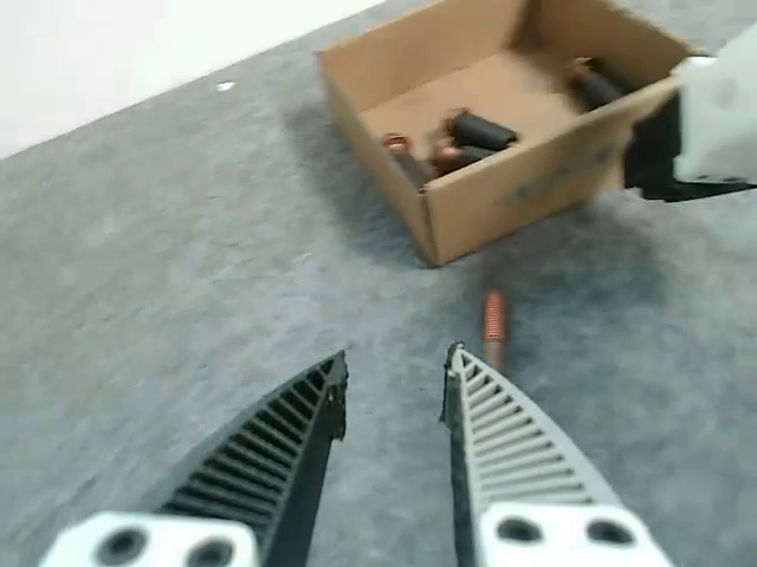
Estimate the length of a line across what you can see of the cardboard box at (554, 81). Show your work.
Real size ~ 16.8 cm
Opposite edges: (365, 165), (666, 33)
Size in the image = sqrt((666 - 365)**2 + (165 - 33)**2) = 329 px
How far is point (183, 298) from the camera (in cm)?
28.7
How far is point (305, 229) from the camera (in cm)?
30.2
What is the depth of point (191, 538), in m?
0.071
